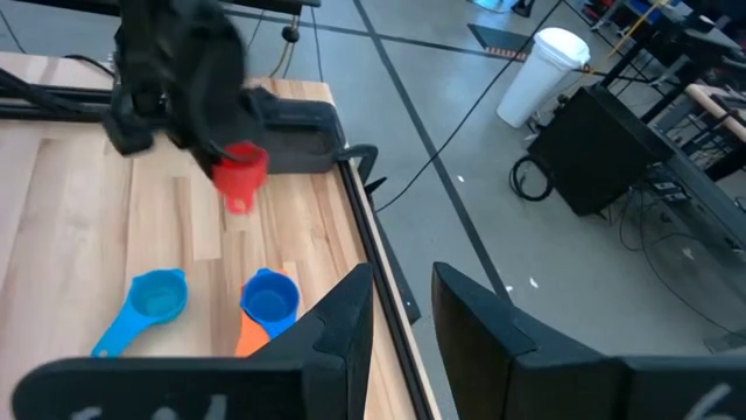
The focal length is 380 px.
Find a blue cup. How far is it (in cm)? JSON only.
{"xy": [271, 298], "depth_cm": 56.2}
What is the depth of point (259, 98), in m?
0.42
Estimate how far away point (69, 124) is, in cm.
67.2
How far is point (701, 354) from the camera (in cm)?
202.7
